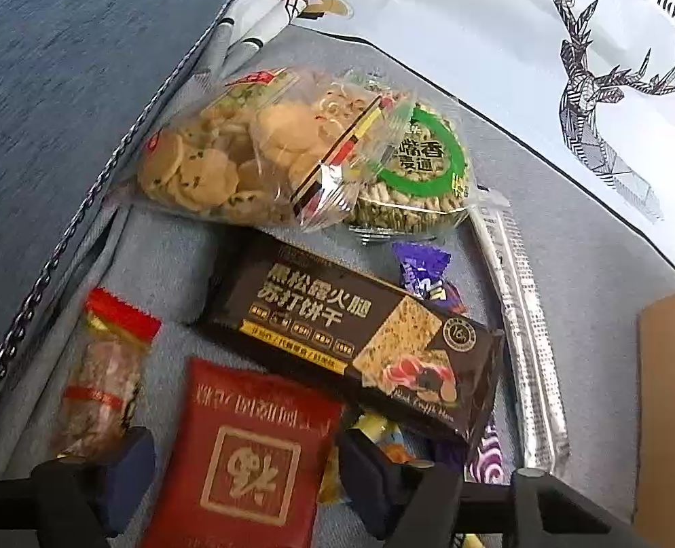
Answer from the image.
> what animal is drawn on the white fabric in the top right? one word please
deer
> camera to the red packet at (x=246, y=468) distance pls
15 centimetres
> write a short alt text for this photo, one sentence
Several wrapped snacks spread out in front of a dark gripper.
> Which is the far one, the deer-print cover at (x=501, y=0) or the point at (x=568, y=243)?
the deer-print cover
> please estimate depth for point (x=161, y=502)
14 centimetres
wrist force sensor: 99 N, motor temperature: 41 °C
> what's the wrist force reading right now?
99 N
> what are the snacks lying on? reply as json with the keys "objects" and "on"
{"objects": "snacks", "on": "grey fabric"}
